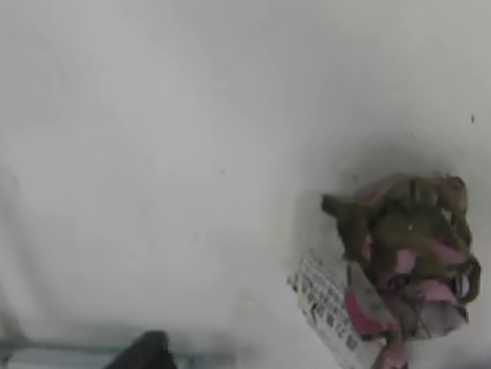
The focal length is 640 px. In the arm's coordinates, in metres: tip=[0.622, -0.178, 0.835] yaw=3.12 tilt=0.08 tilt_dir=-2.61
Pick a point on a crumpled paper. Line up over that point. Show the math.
Crumpled paper: at (406, 272)
Spot straight below the gripper: (326, 289)
Offset right in the image ≈ 0.018 m
Offset up in the image ≈ 0.003 m
Image right, in the arm's axes = (cos(yaw), sin(yaw)) = (cos(3.12), sin(3.12)) = (-1.000, 0.022)
Image up, in the arm's axes = (-sin(yaw), cos(yaw)) = (-0.022, -1.000)
Move = offset right × image right + offset up × image up = 0.018 × (-1.000, 0.022) + 0.003 × (-0.022, -1.000) = (-0.018, -0.003) m
Target = tip + move = (0.622, -0.178) + (-0.018, -0.003) = (0.604, -0.181) m
Length of the move = √((-0.018)² + (-0.003)²) = 0.018 m
Lined up before the move (within 0.02 m)? 0.018 < 0.02, so yes
